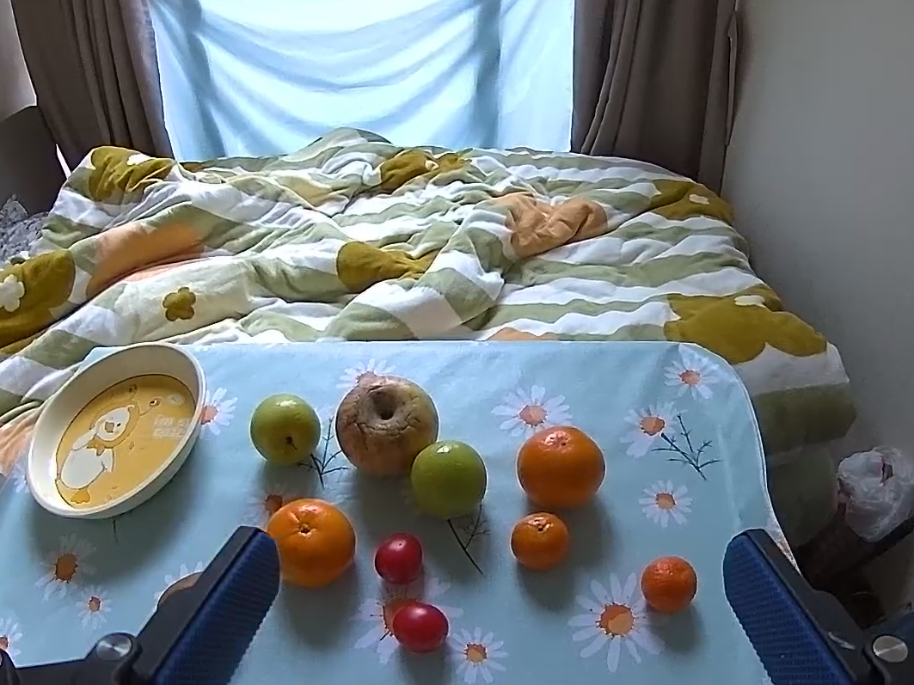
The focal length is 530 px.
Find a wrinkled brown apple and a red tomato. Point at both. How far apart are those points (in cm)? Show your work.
Wrinkled brown apple: pixel (384, 420), depth ≈ 35.6 cm
Red tomato: pixel (418, 626), depth ≈ 28.0 cm
Gap in the image plane ≈ 11.9 cm
Depth gap = 35.6 − 28.0 = 7.6 cm
Straight-line distance = √(gap in the image plane² + depth gap²) = √(11.9² + 7.6²) = 14.1 cm
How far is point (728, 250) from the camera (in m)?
0.909
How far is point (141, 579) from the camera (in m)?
0.306
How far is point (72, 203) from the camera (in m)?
0.896
